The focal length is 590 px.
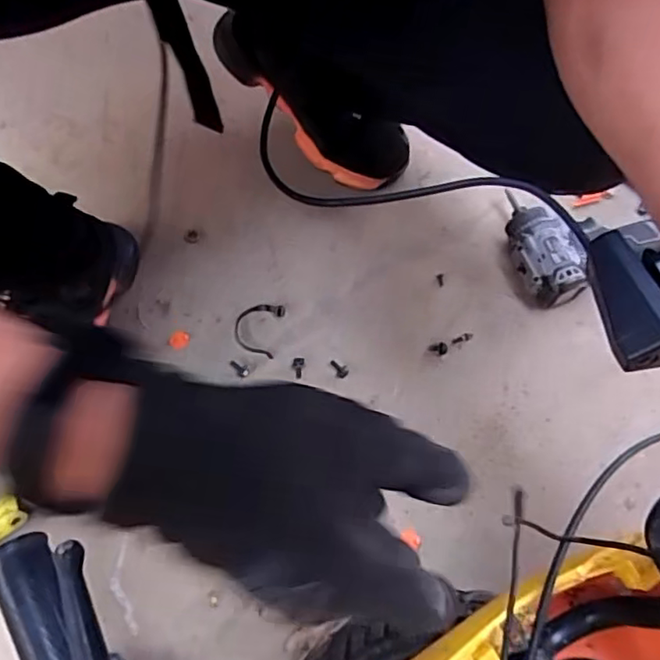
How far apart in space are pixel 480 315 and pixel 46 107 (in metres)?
0.608

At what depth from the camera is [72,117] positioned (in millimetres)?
757

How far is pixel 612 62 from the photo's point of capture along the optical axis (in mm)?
300

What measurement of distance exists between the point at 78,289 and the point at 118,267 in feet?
0.228

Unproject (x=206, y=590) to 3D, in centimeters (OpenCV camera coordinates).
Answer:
(-11.6, 24.4, 54.9)

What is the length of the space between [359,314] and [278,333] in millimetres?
92

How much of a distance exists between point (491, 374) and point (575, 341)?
106 mm

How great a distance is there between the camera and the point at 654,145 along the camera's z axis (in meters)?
0.294

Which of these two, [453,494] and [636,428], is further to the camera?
[636,428]

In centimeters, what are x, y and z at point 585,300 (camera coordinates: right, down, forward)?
(28.7, -3.3, 65.8)

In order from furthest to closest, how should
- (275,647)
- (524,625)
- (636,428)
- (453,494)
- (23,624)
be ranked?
(636,428)
(275,647)
(524,625)
(23,624)
(453,494)

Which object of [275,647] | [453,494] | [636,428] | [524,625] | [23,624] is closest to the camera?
[453,494]

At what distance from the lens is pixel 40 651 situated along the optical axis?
12.96 inches

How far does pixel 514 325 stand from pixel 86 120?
23.43 inches

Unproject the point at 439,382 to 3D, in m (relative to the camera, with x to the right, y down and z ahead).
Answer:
(0.116, 0.056, 0.619)

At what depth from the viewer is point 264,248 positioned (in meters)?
0.692

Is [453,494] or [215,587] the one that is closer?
[453,494]

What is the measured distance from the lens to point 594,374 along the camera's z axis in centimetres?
62.9

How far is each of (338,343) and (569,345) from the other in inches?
9.99

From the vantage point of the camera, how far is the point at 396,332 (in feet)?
2.117

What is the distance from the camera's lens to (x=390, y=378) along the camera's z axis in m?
0.623

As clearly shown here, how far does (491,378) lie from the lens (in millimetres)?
625

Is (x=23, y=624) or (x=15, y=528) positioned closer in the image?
(x=23, y=624)
